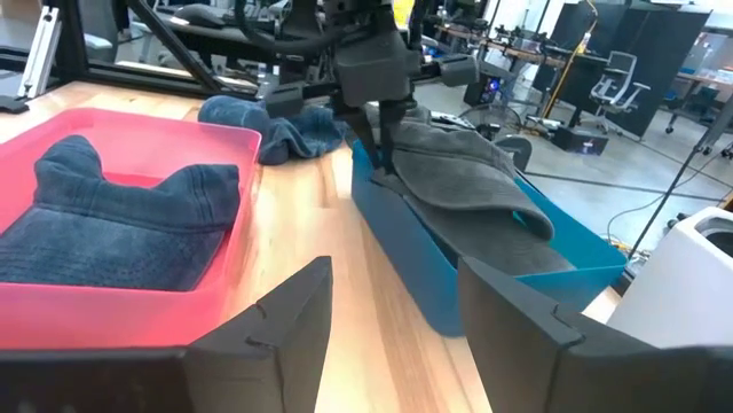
Operator: The grey hat @ (459, 172) to the blue bin @ (431, 278), how far? Answer in a sentence.
Robot: The actual distance between the grey hat @ (459, 172) and the blue bin @ (431, 278) is close to 9.8 centimeters.
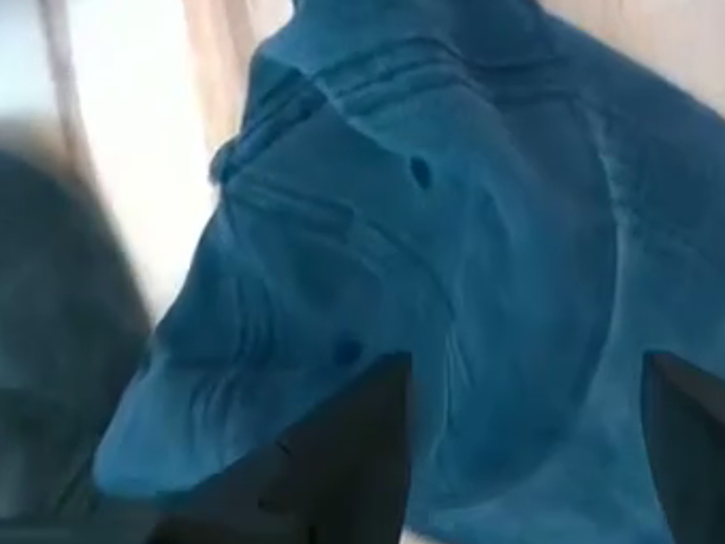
Operator: The cap @ (527, 240) to point (570, 344), how far? Answer in a sentence.
Robot: The actual distance between the cap @ (527, 240) and point (570, 344) is close to 2.7 centimeters.
